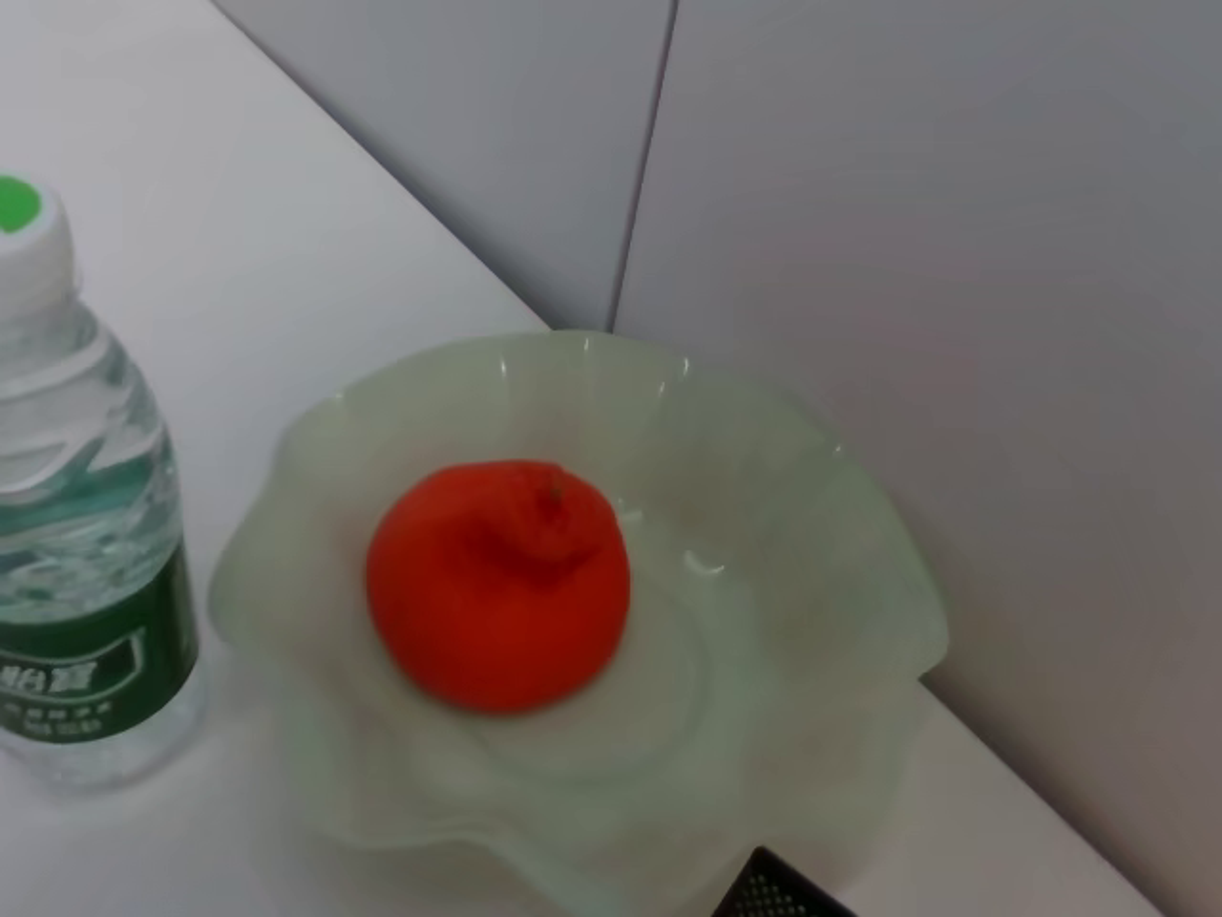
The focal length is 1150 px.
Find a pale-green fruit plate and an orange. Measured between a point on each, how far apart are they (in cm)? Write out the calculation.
Pale-green fruit plate: at (802, 575), depth: about 40.0 cm
Orange: at (501, 583), depth: about 34.6 cm
Difference in the image plane: about 9.9 cm
Depth difference = 40.0 - 34.6 = 5.4 cm
Straight-line distance = sqrt(difference in the image plane^2 + depth difference^2) = sqrt(9.9^2 + 5.4^2) = 11.3 cm
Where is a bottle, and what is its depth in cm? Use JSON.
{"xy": [77, 554], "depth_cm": 26.5}
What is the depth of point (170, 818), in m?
0.33
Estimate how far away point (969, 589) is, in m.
0.40
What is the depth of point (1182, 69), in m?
0.28
